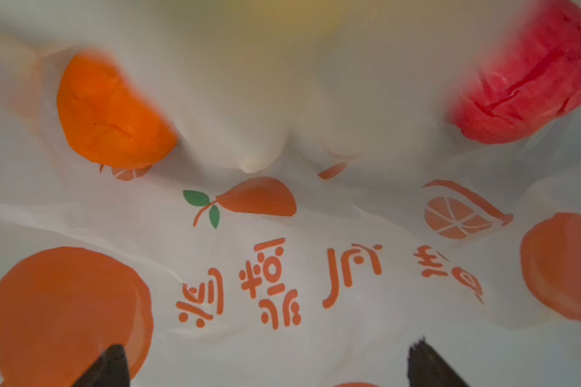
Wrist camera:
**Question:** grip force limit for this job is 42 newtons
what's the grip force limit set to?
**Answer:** 42 newtons

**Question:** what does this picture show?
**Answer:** a white plastic sheet or bag printed with orange fruit designs and writing, with a round orange item, a pinkish-red item and a blurry pale shape near the top.

**Question:** Lateral offset, tool tip to the red fruit seen at (534,73)?
**Answer:** Right 12.7 cm

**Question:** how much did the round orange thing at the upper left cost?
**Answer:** can't tell from the photo

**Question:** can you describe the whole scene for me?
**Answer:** a crinkly white plastic sheet or bag fills most of the view, printed with orange fruit drawings, big orange circles and a line of orange characters. a round orange item sits at the upper left and a wrinkled pinkish-red one at the upper right, with a blurry pale shape between them. two dark tips poke in at the bottom edge, probably the gripper's.

